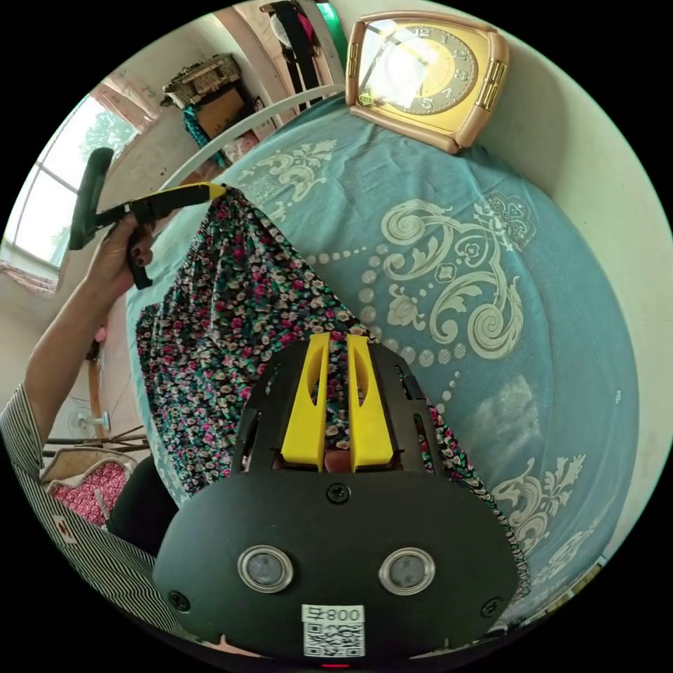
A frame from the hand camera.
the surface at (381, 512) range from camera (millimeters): 39
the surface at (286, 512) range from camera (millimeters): 39
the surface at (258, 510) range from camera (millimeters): 38
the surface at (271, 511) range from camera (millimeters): 39
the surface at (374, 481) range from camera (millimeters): 47
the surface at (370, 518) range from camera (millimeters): 38
